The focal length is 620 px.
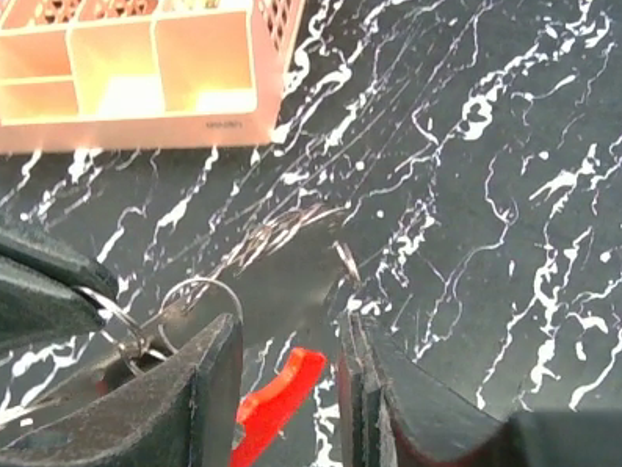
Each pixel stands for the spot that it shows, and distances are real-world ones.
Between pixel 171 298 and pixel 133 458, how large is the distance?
410mm

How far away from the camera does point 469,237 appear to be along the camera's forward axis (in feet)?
1.396

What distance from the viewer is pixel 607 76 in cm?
46.6

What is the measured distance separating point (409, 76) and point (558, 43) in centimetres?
12.1

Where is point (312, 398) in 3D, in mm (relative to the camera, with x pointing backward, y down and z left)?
(-395, 107, -1)

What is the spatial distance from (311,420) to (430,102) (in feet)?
0.875

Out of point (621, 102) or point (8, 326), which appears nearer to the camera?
point (8, 326)

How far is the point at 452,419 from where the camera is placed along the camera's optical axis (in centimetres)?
8.0

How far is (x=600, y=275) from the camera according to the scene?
1.271 feet

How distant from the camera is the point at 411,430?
0.240 feet

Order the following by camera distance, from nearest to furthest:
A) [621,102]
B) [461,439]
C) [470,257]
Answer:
[461,439], [470,257], [621,102]

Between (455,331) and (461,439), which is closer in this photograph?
(461,439)

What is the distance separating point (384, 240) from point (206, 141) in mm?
185

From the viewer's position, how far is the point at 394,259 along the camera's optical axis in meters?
0.432

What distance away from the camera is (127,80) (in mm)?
563

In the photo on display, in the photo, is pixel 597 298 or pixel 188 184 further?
pixel 188 184

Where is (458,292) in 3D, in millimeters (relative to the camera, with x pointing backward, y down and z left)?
(-407, 39, -98)

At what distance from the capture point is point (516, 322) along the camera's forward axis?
0.386 metres

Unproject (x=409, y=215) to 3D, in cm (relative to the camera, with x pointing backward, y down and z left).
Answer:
(-44.7, -1.3, -7.2)

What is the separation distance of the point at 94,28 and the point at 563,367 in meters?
0.439

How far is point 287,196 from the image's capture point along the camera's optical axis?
484 mm

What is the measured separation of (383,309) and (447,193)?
0.101 m

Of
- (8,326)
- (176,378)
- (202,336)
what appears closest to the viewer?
(176,378)
